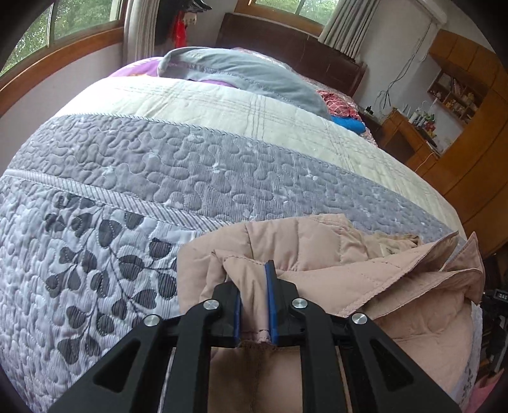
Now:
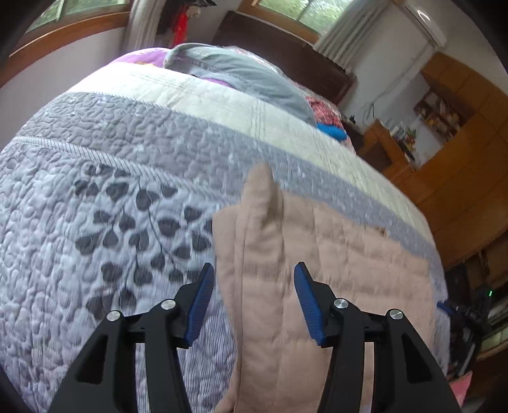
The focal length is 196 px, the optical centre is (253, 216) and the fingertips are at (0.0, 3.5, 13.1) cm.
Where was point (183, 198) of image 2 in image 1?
[150, 227]
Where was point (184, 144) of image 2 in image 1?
[157, 157]
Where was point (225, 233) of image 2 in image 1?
[194, 268]
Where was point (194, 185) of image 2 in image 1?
[164, 210]
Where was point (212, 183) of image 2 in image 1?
[188, 203]
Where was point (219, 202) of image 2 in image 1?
[195, 228]
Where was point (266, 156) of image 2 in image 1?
[263, 158]
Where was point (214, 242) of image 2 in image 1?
[178, 279]
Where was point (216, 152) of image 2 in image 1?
[197, 162]
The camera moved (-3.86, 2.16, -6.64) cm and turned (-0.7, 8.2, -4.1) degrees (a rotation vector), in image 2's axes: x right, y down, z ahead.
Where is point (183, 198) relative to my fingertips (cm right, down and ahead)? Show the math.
Same point in image 1: (150, 227)
Lens distortion: too large to triangulate
Depth ≈ 21.6 cm
Right of the camera ≈ -8.0 cm
Down from the camera ≈ -2.1 cm
Offset = (right, down, depth) − fingertips = (-8.0, -2.1, 21.6) − (0.0, 3.5, 13.1) = (-8.0, -5.6, 8.5) cm
Between the fingers? no
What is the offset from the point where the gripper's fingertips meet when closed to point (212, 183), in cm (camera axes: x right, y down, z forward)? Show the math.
Same point in image 1: (188, 203)
Lens distortion: small
Without the rotation = (188, 203) rotated by (0.7, -8.2, 4.1) degrees = (156, 194)
Disparity in x = 156 − 212 = -56 px
Pixels from centre = 156 − 253 = -97 px
Depth = (focal length × move right − pixels from centre × move ahead) / disparity = (196 × (-3.86) − (-97) × (-6.64)) / (-56) = (-756.56 − 644.08) / (-56) = -1400.64 / (-56) = 25.0 cm
Right of the camera ≈ -5.4 cm
Down from the camera ≈ -4.3 cm
Offset = (right, down, depth) − fingertips = (-5.4, -4.3, 25.0) − (0.0, 3.5, 13.1) = (-5.4, -7.8, 11.9) cm
Between the fingers? no
